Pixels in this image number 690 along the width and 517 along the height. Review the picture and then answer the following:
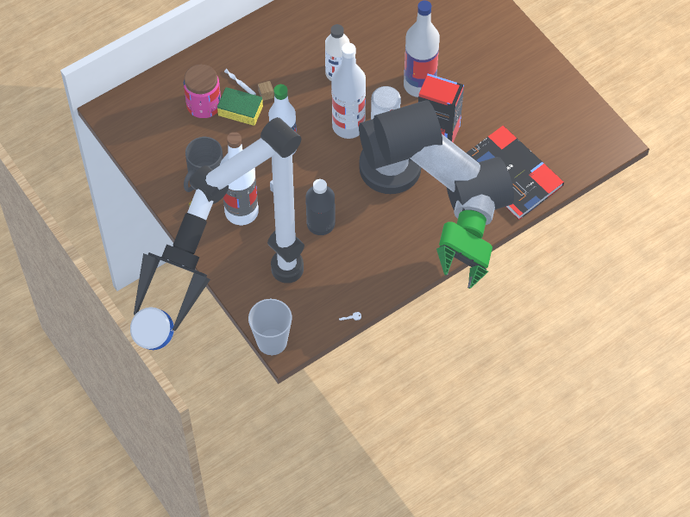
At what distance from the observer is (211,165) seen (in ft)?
12.87

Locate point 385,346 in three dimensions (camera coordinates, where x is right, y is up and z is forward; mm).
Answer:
(109, -241, 4824)

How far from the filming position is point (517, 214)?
3.97m

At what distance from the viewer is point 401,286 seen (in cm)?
389.3

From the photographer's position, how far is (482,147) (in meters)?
4.05

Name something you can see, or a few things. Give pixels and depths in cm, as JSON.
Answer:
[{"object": "cup", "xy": [270, 325], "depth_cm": 382.6}, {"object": "jar", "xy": [202, 90], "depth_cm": 401.2}]

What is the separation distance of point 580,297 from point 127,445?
1310mm

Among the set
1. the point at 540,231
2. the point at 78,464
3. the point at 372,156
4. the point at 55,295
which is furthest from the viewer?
the point at 540,231

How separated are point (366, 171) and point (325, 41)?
325mm

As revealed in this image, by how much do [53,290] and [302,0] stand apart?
923 mm

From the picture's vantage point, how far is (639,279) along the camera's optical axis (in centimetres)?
492.4

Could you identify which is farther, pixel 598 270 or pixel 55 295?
pixel 598 270

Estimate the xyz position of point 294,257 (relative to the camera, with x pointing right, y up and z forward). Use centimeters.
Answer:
(-10.9, 0.3, 381.6)

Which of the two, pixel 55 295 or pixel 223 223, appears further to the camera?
pixel 55 295

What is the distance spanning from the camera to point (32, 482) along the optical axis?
4.63 meters

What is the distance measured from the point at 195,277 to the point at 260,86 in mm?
703

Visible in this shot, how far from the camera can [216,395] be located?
4.75 m

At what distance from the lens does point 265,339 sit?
3.72 m
